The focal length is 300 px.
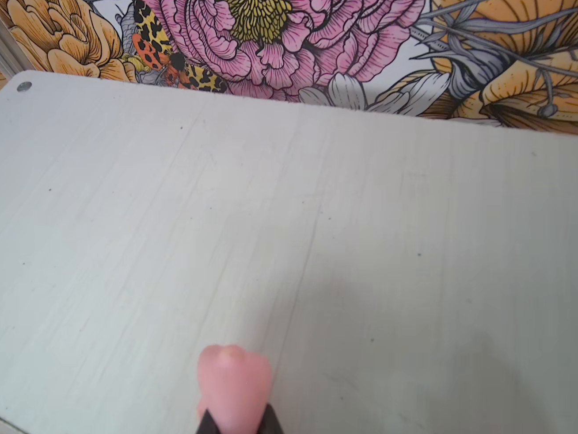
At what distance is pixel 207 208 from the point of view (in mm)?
153

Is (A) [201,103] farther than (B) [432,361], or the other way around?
(A) [201,103]

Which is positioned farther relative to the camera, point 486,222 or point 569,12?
point 569,12

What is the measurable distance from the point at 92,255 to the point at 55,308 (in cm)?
2.9

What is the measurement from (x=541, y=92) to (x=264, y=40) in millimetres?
304

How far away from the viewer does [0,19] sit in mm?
473

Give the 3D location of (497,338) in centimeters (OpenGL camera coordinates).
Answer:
(7.6, -4.3, -12.2)

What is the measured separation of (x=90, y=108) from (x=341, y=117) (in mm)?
171

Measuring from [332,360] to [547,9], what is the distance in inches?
14.32

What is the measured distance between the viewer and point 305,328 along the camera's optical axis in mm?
121

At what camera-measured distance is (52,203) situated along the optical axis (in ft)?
0.50

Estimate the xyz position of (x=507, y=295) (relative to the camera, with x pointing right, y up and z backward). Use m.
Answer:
(0.084, -0.030, -0.131)

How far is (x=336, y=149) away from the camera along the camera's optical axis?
17.4cm

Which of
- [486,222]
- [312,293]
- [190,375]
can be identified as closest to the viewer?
[190,375]

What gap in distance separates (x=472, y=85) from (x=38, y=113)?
42.6 cm

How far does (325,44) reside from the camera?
386 millimetres

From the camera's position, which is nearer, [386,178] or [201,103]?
[386,178]

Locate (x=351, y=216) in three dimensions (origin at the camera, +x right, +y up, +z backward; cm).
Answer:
(2.8, -0.1, -15.0)

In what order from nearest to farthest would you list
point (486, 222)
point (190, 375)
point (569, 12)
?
point (190, 375), point (486, 222), point (569, 12)

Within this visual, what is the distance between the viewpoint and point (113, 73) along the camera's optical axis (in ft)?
1.65

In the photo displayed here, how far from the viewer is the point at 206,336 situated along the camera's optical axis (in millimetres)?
117

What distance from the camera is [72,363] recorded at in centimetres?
10.9

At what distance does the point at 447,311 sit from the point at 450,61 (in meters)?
0.33
